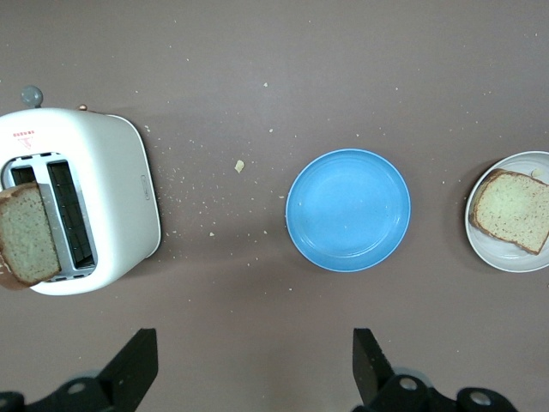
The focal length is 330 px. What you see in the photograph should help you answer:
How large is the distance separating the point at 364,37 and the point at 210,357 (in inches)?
23.39

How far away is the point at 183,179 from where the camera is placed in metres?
0.54

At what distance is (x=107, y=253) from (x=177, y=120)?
0.23 metres

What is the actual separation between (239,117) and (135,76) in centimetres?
17.0

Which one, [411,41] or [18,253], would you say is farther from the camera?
[411,41]

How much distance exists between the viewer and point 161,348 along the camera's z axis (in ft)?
1.95

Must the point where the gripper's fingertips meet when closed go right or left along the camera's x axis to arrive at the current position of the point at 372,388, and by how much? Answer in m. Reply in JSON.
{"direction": "right", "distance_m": 0.044}

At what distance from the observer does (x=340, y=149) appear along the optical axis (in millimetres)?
533

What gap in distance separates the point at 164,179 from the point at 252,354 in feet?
1.13

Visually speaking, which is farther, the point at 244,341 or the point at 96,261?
the point at 244,341

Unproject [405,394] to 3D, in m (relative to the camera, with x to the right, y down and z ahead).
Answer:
(0.038, 0.055, 0.098)

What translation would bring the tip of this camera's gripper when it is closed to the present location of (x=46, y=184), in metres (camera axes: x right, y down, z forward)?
(-0.257, -0.092, 0.218)

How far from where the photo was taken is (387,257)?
0.54 metres

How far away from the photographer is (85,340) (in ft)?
1.93

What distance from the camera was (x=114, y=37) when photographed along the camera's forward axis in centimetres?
49.9

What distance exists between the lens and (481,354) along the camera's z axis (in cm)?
60.0

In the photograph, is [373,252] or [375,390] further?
[373,252]

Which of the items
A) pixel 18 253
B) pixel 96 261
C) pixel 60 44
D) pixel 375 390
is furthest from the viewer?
pixel 60 44

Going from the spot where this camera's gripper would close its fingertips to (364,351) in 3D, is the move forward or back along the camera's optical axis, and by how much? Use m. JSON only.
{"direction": "back", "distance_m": 0.037}

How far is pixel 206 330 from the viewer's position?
0.59 m

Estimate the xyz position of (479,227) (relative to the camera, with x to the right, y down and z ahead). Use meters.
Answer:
(0.329, 0.030, 0.538)

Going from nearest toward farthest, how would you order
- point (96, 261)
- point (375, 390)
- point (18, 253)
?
point (375, 390)
point (18, 253)
point (96, 261)

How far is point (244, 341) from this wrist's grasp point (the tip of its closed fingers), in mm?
463

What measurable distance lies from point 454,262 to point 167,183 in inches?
19.75

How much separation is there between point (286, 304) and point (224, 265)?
128 millimetres

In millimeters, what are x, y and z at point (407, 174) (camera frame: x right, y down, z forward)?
(212, -57, 542)

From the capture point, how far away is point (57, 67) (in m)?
0.51
